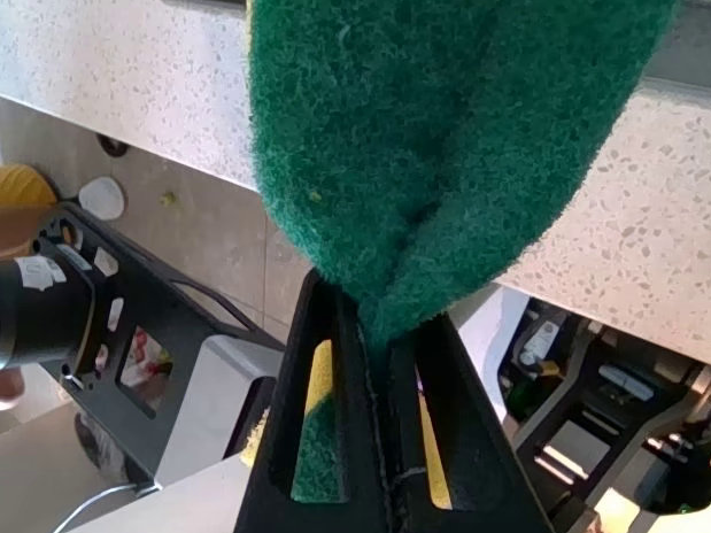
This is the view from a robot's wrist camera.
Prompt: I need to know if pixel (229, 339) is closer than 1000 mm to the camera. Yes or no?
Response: yes

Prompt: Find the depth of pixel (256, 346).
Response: It's roughly 529 mm from the lens.

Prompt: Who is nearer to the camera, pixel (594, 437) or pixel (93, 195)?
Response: pixel (594, 437)

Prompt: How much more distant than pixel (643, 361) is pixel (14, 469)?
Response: 1035 mm.

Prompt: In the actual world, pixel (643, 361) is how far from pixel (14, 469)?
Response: Roughly 1796 mm.

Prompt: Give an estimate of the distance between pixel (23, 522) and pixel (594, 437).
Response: Roughly 1603 mm.

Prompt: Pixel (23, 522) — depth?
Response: Close to 1912 mm.

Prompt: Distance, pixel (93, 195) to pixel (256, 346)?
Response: Looks like 1725 mm.

